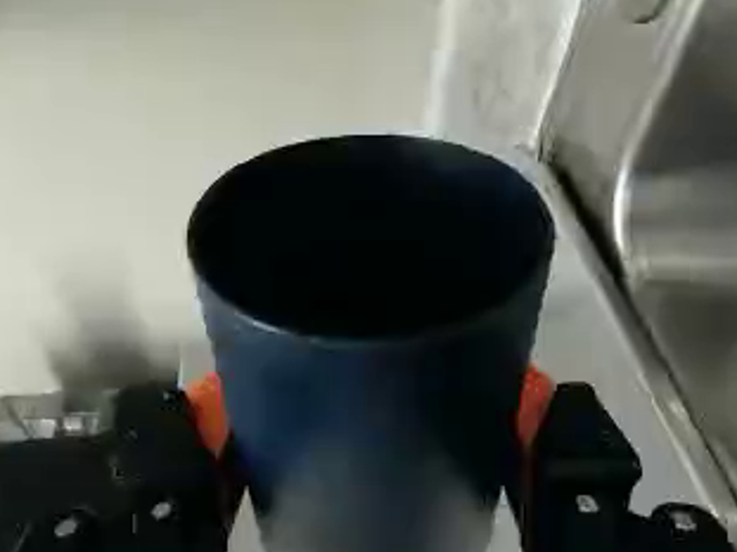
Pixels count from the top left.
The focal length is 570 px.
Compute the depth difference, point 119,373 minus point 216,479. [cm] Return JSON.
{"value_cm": 58.0}
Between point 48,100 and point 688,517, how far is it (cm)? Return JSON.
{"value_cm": 49.8}
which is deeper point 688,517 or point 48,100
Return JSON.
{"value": "point 48,100"}
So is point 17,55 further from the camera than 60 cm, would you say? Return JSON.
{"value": false}
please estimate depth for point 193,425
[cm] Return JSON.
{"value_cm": 13.7}
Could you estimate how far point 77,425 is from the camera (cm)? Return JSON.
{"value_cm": 59.2}
